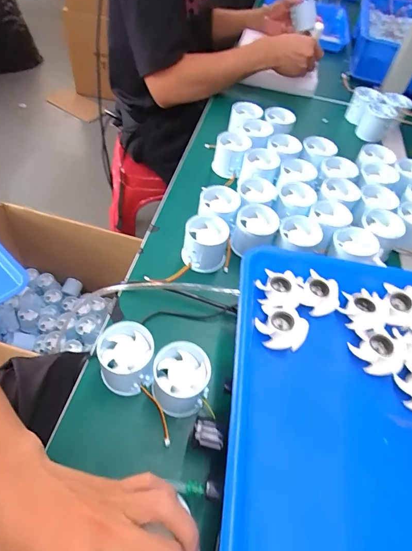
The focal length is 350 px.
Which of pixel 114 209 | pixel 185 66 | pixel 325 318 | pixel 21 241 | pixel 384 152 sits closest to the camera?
pixel 325 318

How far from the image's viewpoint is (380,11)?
105.9cm

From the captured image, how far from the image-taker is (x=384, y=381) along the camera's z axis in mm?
306

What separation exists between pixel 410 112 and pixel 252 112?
314mm

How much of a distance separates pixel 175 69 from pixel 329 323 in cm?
58.1

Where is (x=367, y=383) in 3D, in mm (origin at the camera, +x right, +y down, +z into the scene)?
(139, 93, 308)

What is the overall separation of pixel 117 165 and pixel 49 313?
487 millimetres

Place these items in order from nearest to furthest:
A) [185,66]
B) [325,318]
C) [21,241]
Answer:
1. [325,318]
2. [185,66]
3. [21,241]

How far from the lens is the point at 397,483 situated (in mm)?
275

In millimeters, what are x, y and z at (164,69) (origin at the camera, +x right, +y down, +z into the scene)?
(-82, -402, 679)

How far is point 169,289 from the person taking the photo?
40.6 cm

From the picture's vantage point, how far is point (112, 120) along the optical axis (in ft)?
3.372

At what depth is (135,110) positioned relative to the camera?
2.921ft

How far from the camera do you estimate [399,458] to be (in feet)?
0.929

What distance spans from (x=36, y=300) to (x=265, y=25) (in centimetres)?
98.5

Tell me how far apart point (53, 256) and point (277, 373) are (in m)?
0.911

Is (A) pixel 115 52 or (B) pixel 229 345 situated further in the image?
(A) pixel 115 52

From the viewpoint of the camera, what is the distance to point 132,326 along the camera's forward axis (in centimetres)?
33.7

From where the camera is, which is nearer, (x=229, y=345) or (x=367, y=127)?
(x=229, y=345)

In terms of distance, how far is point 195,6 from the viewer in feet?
2.537

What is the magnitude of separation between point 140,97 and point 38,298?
0.650 m

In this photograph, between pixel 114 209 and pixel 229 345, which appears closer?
pixel 229 345

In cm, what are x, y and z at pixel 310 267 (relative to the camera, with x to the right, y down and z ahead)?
(10.6, -0.8, 36.3)
